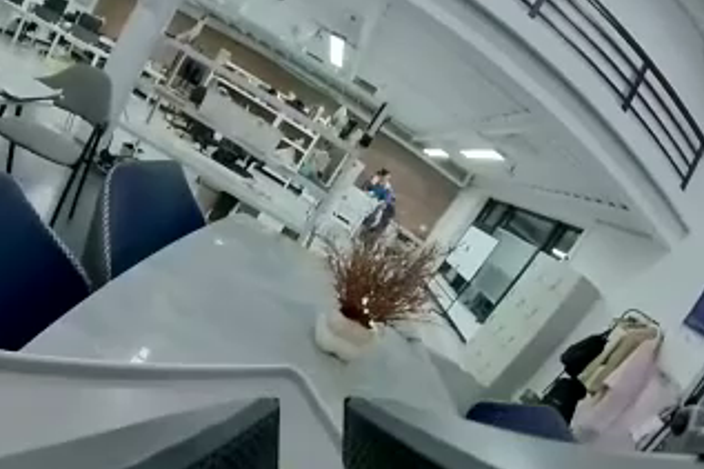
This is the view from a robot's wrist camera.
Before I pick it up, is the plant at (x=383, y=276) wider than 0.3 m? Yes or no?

no

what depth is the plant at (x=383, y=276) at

about 51.7 cm

